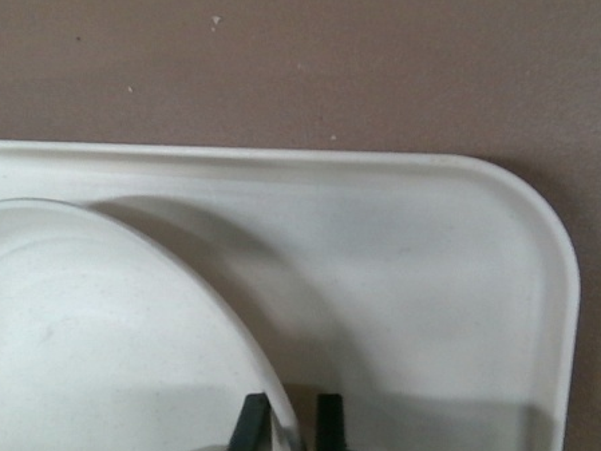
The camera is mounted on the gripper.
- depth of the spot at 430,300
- 14.5 cm
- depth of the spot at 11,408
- 19.9 cm
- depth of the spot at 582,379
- 13.4 cm
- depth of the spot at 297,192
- 16.0 cm
